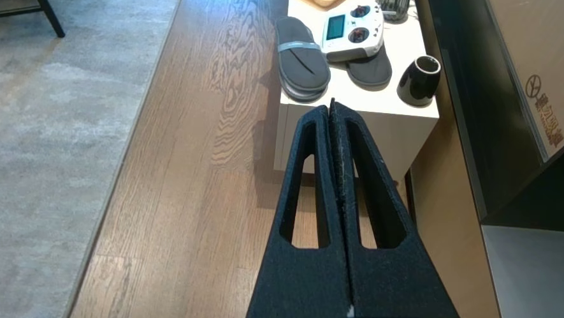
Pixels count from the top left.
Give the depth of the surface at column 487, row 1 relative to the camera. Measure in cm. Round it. 87 cm.
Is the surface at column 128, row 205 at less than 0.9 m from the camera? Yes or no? No.
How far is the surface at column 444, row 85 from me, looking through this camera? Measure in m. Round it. 1.06 m.
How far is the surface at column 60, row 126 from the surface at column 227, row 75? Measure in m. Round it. 0.58 m.
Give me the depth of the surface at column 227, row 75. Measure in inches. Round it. 60 in.
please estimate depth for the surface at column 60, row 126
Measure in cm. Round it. 133 cm.
